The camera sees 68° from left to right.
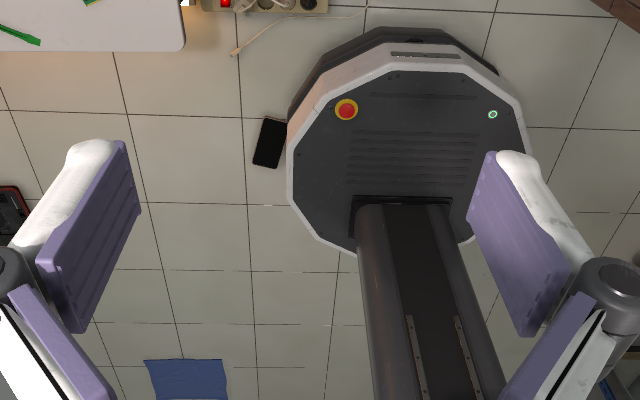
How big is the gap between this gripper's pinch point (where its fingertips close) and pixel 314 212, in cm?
101.6

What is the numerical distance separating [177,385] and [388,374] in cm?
159.8

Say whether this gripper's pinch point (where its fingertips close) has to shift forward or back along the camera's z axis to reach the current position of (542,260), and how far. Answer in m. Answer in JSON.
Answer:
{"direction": "back", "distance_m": 0.035}

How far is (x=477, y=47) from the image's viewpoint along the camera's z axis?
3.822 ft

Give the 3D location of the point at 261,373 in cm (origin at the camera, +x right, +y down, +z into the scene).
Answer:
(-25.2, 74.7, 206.0)

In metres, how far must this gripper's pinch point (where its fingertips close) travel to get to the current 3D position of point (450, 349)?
0.764

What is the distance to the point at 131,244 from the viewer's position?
1557mm

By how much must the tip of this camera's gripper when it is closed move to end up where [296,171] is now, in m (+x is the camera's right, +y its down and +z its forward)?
(-0.049, -0.058, 0.938)

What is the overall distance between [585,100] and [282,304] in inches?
46.28

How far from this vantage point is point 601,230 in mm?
1567

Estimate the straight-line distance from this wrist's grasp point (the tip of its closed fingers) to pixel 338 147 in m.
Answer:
0.908

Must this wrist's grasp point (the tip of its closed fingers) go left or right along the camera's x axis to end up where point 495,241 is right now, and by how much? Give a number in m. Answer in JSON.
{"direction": "right", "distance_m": 0.049}

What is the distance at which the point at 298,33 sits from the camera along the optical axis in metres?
1.133

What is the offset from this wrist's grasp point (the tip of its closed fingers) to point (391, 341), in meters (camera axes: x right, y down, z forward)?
(0.127, 0.250, 0.689)

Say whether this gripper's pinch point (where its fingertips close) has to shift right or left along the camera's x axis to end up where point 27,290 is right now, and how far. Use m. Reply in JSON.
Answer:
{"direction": "left", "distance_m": 0.049}

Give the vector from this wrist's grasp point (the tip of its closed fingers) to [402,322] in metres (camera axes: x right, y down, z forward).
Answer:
(0.151, 0.225, 0.718)

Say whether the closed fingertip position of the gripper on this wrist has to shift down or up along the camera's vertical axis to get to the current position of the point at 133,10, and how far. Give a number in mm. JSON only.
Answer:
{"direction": "up", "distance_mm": 311}

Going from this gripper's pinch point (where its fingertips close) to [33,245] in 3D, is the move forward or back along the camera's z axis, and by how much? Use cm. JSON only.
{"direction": "back", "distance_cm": 4.0}

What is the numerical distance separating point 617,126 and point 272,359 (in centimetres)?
149.9

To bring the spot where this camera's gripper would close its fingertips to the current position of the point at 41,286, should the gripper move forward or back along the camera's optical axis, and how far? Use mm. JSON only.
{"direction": "back", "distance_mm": 35}
